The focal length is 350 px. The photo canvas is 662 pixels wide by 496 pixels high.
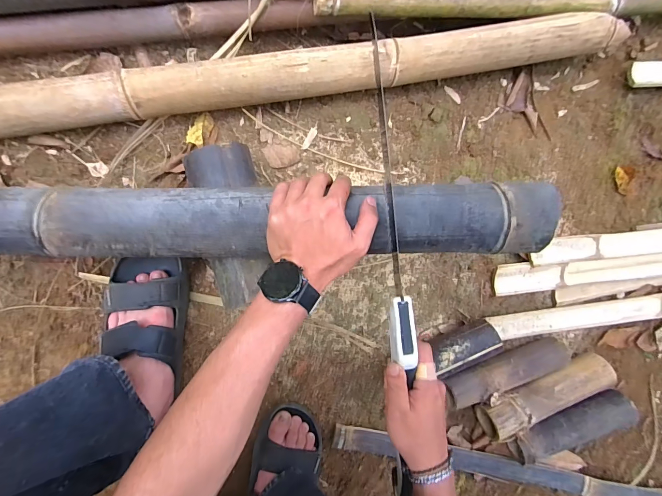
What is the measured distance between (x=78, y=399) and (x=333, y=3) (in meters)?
0.58

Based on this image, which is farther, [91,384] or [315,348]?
[315,348]

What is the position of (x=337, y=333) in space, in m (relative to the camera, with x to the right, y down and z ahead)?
(0.011, 0.146, 0.582)

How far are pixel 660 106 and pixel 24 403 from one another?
1076 mm

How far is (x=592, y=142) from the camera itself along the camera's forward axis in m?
0.68

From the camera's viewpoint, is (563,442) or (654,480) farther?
(654,480)

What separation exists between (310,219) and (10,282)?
0.47 metres

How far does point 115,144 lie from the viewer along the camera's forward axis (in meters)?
0.52

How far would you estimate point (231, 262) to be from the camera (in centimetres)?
45.6

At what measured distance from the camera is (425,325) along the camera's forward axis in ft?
2.04

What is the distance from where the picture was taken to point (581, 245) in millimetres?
643

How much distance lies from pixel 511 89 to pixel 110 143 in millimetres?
679

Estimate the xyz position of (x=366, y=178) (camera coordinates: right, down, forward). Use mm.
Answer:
(60, -118, 603)

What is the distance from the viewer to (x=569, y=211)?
676 mm

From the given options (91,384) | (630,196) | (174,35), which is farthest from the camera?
(630,196)

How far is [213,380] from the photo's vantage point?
0.30 m

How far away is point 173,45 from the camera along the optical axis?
0.54 metres

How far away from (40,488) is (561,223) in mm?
829

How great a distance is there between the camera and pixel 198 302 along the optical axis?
0.53 meters

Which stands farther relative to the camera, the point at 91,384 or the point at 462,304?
the point at 462,304

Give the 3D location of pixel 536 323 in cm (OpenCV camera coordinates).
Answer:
(38.4, 14.3, 65.7)

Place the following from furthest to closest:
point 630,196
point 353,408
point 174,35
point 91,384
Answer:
point 630,196, point 353,408, point 174,35, point 91,384

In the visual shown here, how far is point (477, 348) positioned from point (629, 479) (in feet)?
1.57
